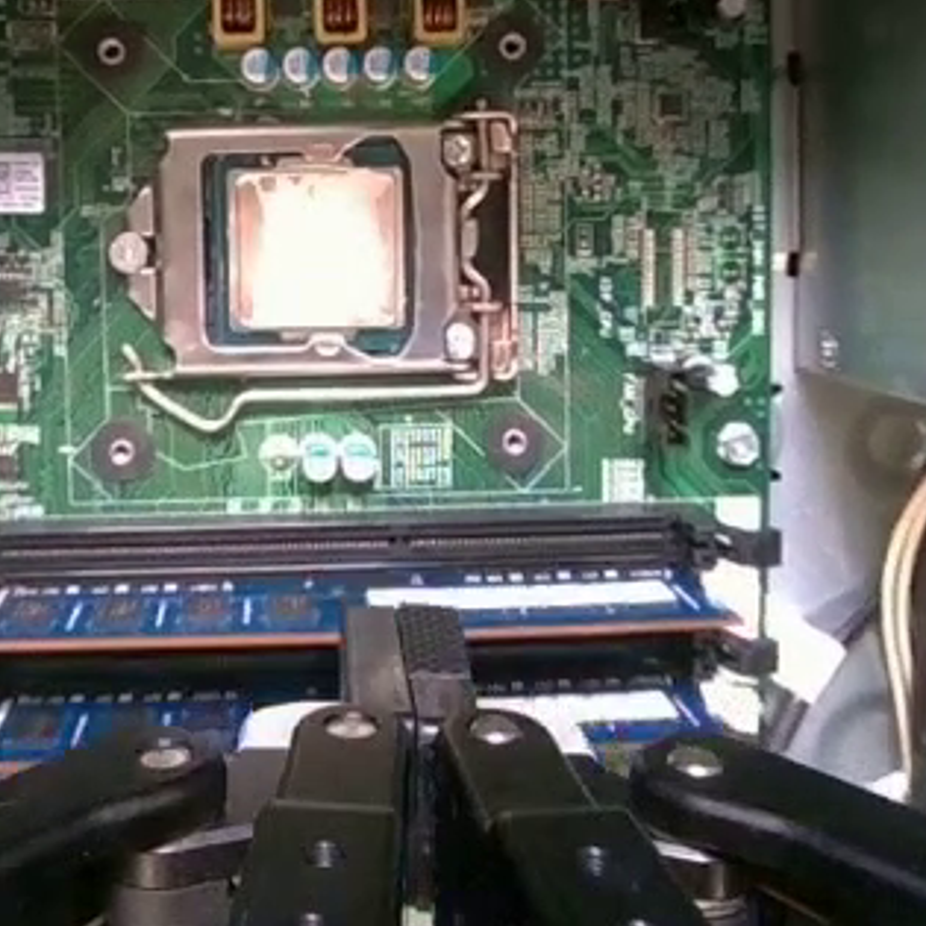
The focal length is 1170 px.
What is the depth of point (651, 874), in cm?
8.9
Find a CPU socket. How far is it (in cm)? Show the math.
Position in the image: (342, 257)
Opposite edges: (129, 280), (513, 257)
Size in pixels = √((513 − 129)² + (280 − 257)²) = 385 px
Actual size ≈ 7.2 cm
Depth = focal length × actual size / size in pixels = 1170 × 7.2 / 385 = 21.9 cm
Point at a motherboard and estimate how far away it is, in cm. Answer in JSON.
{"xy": [95, 66], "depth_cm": 21.6}
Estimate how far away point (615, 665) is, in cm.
20.7
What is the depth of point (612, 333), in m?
0.222
